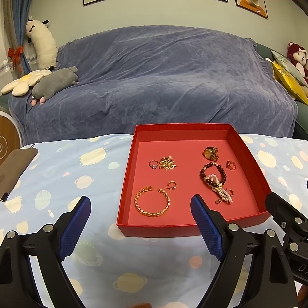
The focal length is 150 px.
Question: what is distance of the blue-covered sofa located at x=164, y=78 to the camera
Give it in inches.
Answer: around 34.1 inches

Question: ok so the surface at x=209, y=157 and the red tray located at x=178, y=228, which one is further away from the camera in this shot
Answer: the surface at x=209, y=157

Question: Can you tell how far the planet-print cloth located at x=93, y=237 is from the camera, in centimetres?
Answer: around 18.7 centimetres

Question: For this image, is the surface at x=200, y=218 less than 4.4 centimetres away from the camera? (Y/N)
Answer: N

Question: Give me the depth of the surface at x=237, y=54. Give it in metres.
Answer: around 0.956 metres

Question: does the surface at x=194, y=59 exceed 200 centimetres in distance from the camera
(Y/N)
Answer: N

